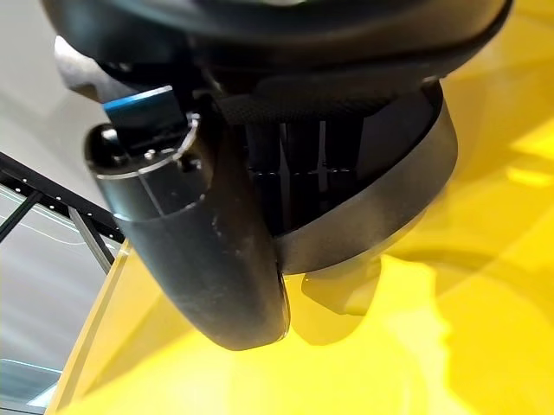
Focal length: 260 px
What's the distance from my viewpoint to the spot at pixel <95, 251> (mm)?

609 mm.

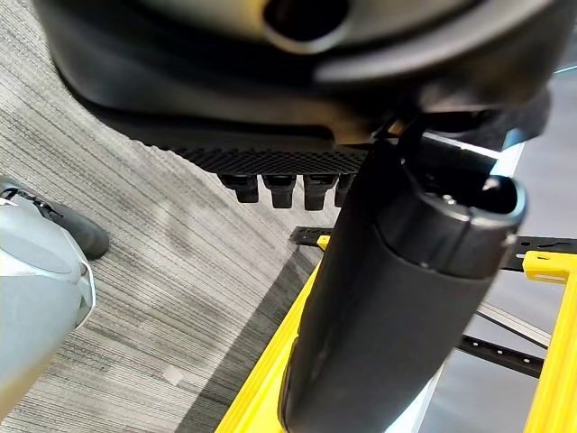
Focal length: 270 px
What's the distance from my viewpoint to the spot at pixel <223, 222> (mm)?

629 mm.

